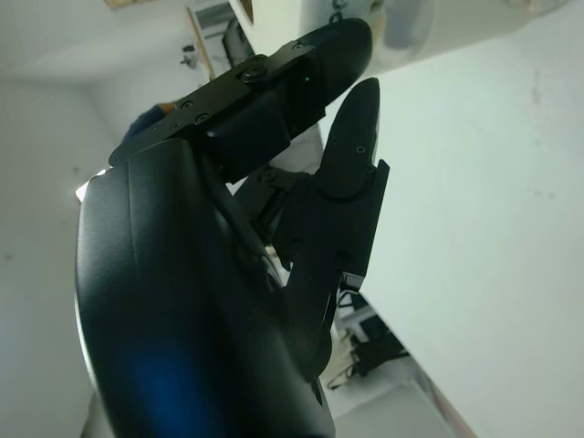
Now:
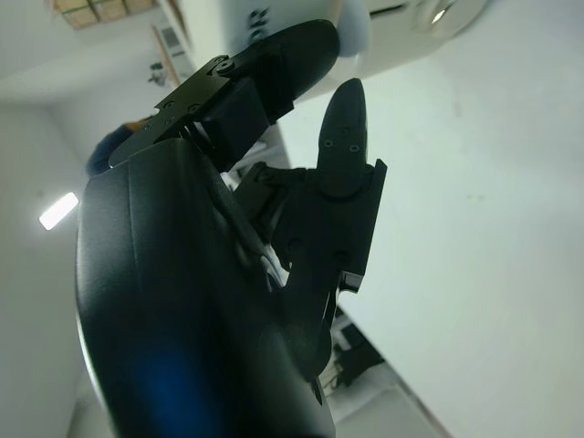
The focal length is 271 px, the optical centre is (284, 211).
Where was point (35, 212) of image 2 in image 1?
[71, 186]
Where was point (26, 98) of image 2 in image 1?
[65, 76]
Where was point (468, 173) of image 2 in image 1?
[540, 167]
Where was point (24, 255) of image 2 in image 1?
[60, 227]
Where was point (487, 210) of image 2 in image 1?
[557, 209]
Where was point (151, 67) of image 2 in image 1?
[184, 50]
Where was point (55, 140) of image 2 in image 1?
[91, 118]
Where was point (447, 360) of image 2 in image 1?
[482, 363]
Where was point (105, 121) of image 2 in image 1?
[138, 102]
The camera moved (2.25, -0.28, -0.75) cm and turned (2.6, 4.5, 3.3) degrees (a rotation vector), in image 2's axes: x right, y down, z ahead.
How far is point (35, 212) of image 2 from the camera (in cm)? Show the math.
In image 1: (71, 186)
Lens distortion: small
Without the rotation = (71, 186) rotated by (-2.6, -4.5, -3.3) degrees = (34, 211)
Shift in x = 34 − 35 = -1 px, too small to triangulate
Estimated depth ≈ 261.7 cm
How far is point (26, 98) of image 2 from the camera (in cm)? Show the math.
In image 1: (65, 76)
Lens distortion: too large to triangulate
Estimated depth ≈ 286.3 cm
